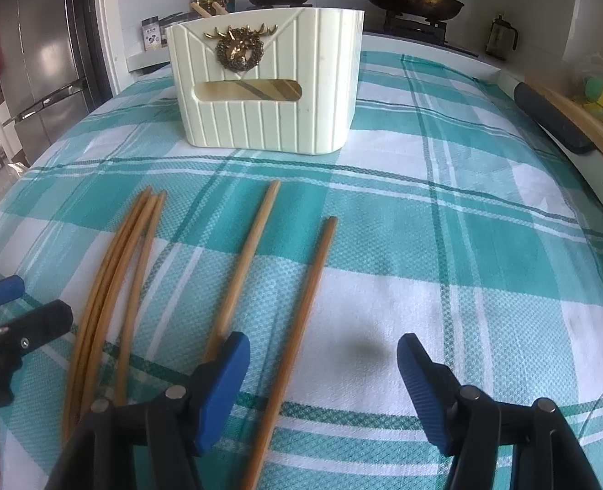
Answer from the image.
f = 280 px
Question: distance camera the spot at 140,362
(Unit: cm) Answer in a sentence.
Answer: Looking through the camera, the spot at 140,362 is about 12 centimetres away.

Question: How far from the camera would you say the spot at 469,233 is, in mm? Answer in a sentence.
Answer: The range from the camera to the spot at 469,233 is 170 millimetres.

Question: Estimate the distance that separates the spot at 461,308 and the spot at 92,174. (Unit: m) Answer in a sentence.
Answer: The 3D distance between the spot at 461,308 and the spot at 92,174 comes to 0.36 metres.

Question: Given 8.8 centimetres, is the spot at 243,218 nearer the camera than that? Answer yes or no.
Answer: no

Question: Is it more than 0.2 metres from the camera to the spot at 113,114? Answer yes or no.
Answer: yes

